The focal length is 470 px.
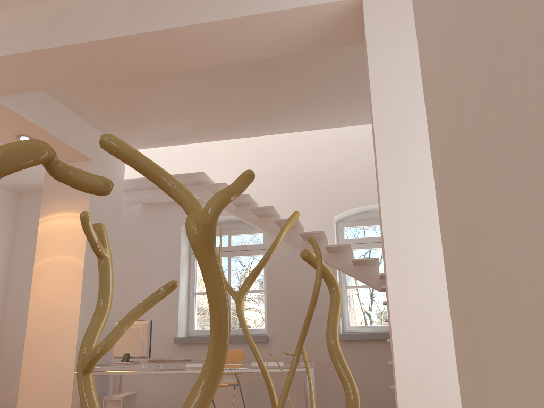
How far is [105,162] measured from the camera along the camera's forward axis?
5.73 metres

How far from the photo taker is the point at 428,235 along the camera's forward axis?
2.47 m

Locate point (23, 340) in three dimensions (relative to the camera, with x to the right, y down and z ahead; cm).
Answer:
(-379, 208, 718)

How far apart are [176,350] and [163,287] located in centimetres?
665

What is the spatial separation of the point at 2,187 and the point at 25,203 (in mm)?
421

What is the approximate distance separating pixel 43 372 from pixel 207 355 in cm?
540

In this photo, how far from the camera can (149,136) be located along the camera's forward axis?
5.81 meters

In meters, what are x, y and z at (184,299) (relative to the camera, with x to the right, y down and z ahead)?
(-1.31, 1.42, 7.00)

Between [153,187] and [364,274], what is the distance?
3.08 metres

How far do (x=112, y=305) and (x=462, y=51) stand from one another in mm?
5866

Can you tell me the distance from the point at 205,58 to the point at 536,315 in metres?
3.60

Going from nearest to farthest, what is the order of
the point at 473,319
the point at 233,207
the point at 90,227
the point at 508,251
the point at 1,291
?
the point at 508,251, the point at 473,319, the point at 90,227, the point at 233,207, the point at 1,291

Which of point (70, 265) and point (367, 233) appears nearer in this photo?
point (70, 265)

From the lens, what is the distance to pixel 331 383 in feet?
19.9

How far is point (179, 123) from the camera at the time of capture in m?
5.49

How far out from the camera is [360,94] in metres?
4.93

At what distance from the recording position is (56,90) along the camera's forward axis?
4.72 m

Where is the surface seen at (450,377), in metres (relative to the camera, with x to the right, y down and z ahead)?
(0.86, 0.84, 2.27)

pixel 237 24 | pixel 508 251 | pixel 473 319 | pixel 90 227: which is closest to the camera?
pixel 508 251

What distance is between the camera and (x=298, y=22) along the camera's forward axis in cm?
317

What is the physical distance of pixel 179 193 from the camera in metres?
0.38

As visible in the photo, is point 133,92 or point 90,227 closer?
point 90,227

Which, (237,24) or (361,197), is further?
(361,197)
